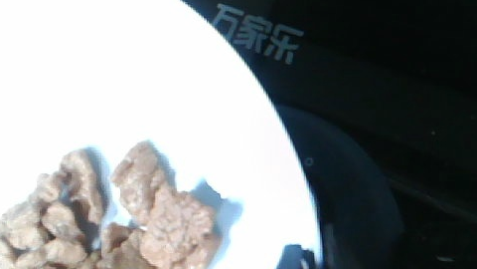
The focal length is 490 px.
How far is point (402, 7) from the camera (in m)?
0.191
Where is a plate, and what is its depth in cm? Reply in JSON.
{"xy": [107, 65], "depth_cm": 13.9}
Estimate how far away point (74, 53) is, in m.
0.140
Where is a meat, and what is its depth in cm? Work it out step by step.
Position in the image: (138, 176)
Edges: (120, 193), (164, 175)
Size in the image = √((164 - 120)² + (193 - 175)²) = 48 px
True size ≈ 1.4 cm
Distance from the camera = focal length × true size / size in the image = 490 × 1.4 / 48 = 14.3 cm
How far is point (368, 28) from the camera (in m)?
0.193
